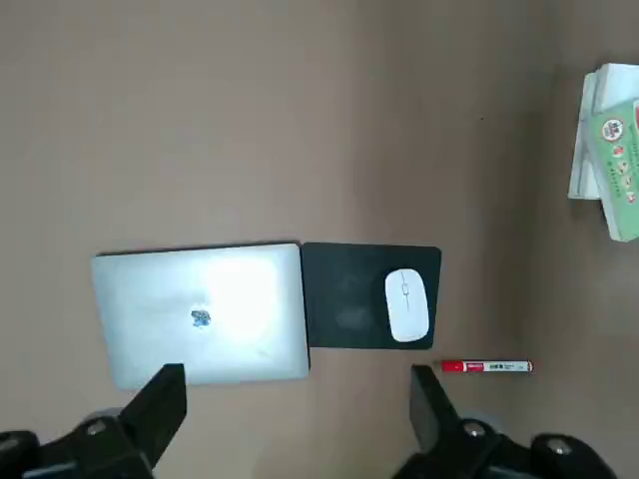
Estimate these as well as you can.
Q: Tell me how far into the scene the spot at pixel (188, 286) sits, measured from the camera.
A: About 56.9 cm
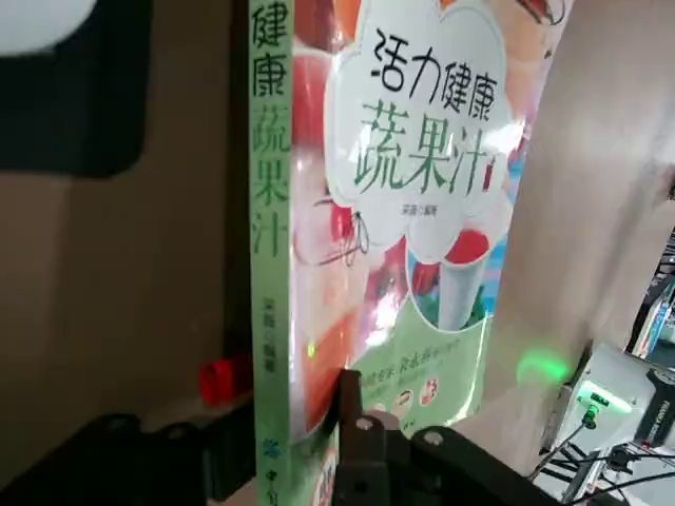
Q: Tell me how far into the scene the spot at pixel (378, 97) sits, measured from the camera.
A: About 12.3 cm
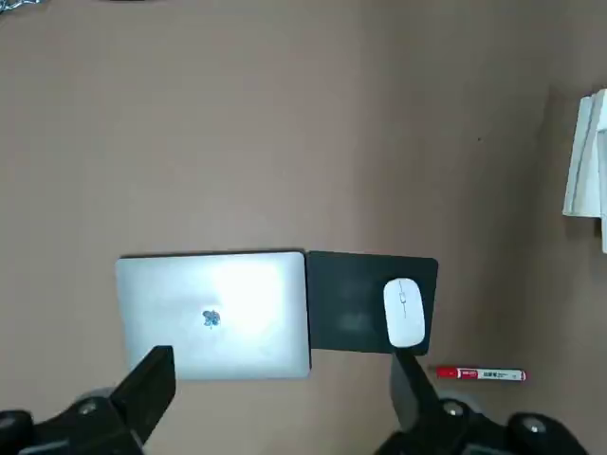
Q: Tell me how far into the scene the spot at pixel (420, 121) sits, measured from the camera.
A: About 54.6 cm
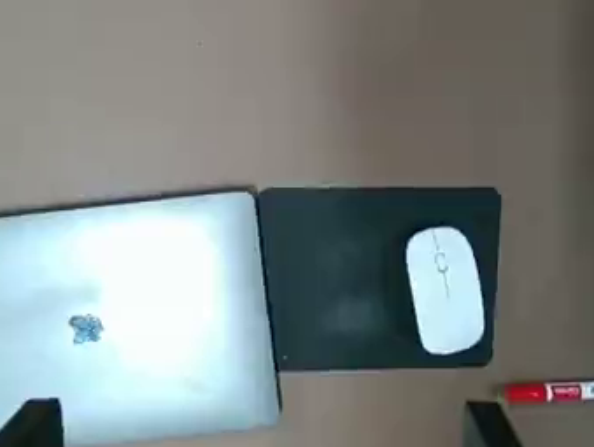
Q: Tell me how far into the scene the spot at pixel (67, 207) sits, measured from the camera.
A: About 57.2 cm
